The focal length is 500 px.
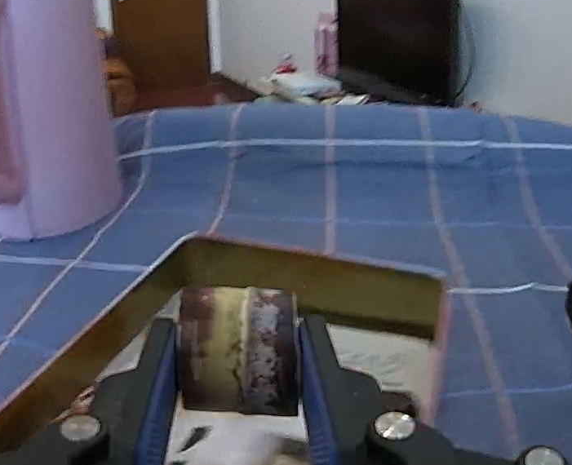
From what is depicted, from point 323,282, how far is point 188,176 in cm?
22.8

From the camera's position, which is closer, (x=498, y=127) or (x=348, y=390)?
(x=348, y=390)

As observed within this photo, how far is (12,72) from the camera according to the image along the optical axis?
30.8cm

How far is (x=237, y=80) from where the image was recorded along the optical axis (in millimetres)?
4018

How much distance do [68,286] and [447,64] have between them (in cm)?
156.2

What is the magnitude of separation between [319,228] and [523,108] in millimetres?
1392

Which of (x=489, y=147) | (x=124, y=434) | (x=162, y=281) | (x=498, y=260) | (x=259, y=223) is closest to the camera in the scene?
(x=124, y=434)

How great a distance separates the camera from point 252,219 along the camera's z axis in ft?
1.310

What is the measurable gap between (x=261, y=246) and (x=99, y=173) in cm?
19.7

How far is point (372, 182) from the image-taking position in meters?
0.426

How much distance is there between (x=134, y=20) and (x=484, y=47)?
10.615 ft

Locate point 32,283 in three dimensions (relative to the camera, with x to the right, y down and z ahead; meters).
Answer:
(-0.172, 0.037, 0.308)

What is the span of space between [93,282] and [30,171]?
112 millimetres

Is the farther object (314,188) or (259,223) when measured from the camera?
(314,188)

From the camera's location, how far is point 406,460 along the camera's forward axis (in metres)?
0.072

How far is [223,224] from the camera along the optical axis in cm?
38.9

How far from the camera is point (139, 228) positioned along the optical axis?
1.263 feet

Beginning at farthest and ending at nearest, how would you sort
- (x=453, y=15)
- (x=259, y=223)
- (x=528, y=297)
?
(x=453, y=15), (x=259, y=223), (x=528, y=297)

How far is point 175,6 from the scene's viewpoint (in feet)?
12.951

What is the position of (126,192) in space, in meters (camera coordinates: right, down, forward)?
(-0.149, -0.037, 0.449)

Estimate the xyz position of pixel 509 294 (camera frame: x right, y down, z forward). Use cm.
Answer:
(14.6, 4.2, 30.1)

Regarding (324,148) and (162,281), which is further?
(324,148)

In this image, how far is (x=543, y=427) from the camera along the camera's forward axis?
20.5 cm
